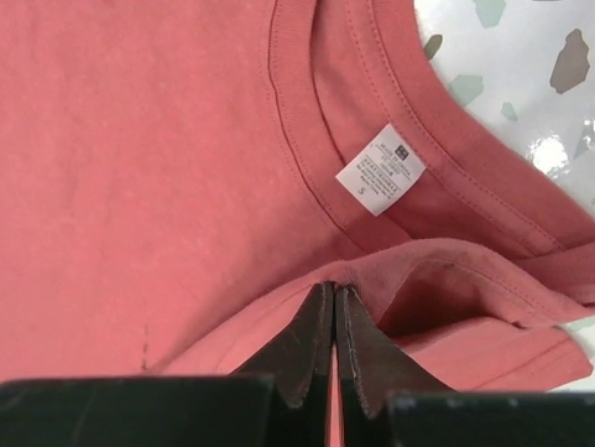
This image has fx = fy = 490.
Comparing point [431, 264] with point [329, 185], the nearer to the camera is point [431, 264].
The distance between the lens and point [410, 63] is 19.4 cm.
In the real scene, point [329, 185] and point [422, 93] are separated by 5.9 cm, point to point.
Comparing point [276, 256] with point [422, 93], the nearer to the camera is point [422, 93].
The depth of point [509, 292] is 19.6 cm.
In the real scene, point [405, 339] and point [410, 63] are separated by 11.6 cm, point to point.
The camera sees point [405, 339] at a depth of 20.9 cm.
